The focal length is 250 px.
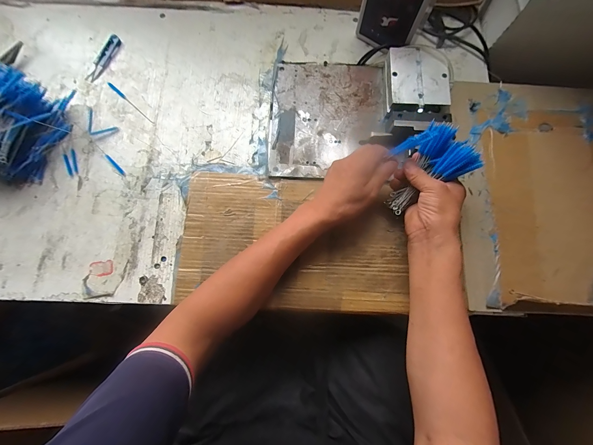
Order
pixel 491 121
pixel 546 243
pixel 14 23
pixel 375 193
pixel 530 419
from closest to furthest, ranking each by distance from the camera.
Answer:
pixel 375 193 < pixel 546 243 < pixel 491 121 < pixel 14 23 < pixel 530 419

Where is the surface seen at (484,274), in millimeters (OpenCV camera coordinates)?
(297, 82, 399)

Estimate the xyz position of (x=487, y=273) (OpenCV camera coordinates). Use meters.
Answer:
(0.302, 0.081, 0.400)

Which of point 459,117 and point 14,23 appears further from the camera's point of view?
point 14,23

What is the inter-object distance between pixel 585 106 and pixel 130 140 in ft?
2.766

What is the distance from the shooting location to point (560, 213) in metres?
0.422

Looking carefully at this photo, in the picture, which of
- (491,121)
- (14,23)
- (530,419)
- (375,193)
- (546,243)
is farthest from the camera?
(530,419)

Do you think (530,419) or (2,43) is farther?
(530,419)

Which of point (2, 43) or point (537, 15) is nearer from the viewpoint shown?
point (537, 15)

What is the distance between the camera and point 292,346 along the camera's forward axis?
18.68 inches

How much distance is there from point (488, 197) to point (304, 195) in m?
0.308

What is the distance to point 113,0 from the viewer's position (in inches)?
20.66

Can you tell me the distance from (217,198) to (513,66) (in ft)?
2.006

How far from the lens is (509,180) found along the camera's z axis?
437mm

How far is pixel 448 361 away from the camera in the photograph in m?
0.290

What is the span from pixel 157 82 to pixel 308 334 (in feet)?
1.840

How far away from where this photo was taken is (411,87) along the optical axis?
422 millimetres

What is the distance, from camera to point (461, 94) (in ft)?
1.543

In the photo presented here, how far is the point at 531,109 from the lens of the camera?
46.6 cm

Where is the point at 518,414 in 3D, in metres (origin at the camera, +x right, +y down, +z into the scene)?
(0.613, 0.529, 0.699)

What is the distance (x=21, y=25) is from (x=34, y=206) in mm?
399

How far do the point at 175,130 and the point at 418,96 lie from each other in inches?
16.89

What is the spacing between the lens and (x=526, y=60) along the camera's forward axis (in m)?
0.476
